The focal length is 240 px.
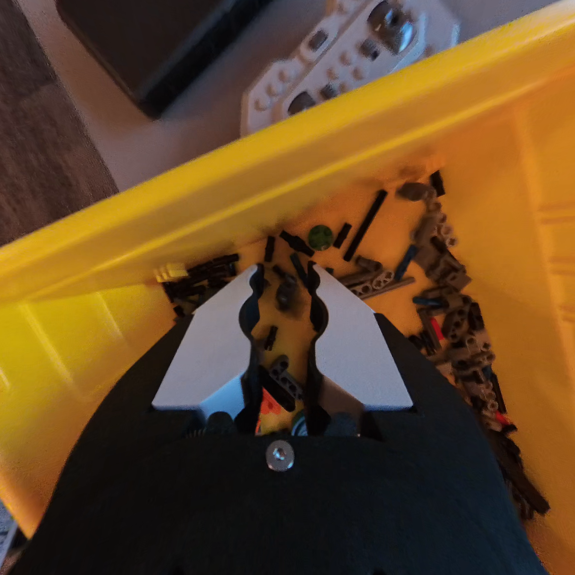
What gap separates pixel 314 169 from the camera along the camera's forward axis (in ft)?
0.24

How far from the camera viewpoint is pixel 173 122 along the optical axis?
0.470 ft

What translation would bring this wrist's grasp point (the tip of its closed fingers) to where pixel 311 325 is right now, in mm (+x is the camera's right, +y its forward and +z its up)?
(17, 10, -40)

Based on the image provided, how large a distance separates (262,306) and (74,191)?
3.432 feet

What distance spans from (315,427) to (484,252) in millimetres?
149

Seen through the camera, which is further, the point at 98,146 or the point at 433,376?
the point at 98,146

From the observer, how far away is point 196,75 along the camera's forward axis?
0.13 metres

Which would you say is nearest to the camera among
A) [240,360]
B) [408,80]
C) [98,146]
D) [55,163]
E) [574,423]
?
[408,80]

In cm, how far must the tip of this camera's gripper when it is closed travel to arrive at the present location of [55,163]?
110.9

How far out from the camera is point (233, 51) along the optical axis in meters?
0.14

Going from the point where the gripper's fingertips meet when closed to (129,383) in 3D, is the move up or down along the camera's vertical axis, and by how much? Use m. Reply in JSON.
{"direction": "down", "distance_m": 0.042}

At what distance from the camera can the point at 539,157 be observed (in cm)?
9.6

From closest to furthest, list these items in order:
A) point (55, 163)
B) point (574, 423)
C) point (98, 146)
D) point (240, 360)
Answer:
point (240, 360) < point (574, 423) < point (98, 146) < point (55, 163)

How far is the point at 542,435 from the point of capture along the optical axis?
14.2cm

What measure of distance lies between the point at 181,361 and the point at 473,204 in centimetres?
16.1

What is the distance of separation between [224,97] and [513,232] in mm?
171

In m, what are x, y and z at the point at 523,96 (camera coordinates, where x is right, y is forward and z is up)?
(0.083, 0.084, 0.067)

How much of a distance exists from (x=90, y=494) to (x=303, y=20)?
0.21 meters

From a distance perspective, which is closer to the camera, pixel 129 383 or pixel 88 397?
pixel 129 383

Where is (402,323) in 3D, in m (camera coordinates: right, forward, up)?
(0.077, 0.161, -0.024)

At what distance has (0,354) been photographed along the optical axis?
0.235ft

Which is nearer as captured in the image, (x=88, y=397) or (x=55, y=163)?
(x=88, y=397)

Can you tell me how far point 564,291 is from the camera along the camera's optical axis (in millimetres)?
105

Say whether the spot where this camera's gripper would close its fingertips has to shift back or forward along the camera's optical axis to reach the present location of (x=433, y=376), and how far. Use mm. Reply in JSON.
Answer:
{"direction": "back", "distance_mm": 83}

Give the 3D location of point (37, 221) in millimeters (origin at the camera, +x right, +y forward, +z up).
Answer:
(-882, 850, 232)

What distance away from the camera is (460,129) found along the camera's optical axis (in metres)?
0.10

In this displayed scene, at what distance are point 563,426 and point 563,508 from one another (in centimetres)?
6.6
